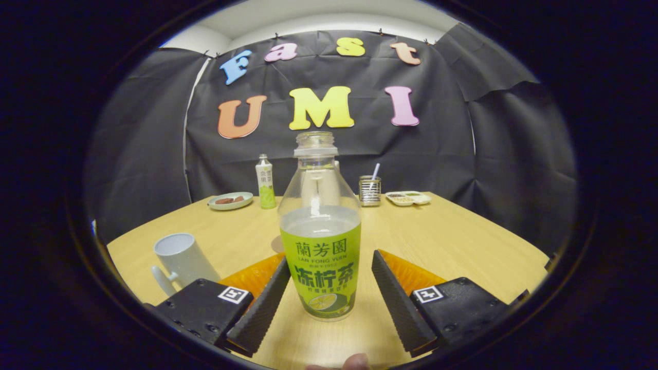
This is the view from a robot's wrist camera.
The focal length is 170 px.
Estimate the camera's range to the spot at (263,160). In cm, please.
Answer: 52.8 cm
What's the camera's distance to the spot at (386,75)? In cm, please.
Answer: 69.8 cm
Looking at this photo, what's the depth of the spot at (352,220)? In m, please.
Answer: 0.102 m
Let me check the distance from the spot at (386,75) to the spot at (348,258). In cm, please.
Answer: 104.6 cm
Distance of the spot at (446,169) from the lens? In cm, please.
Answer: 73.7 cm
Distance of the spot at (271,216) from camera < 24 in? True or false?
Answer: true
